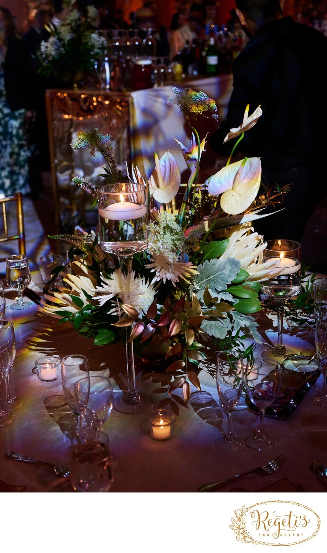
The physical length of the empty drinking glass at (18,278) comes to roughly sixteen centimetres.
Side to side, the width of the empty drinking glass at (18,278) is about seven centimetres.
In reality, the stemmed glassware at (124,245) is eight centimetres wide.
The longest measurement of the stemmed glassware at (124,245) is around forty-nine centimetres.
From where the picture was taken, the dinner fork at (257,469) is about one hundred sixty-six centimetres away.
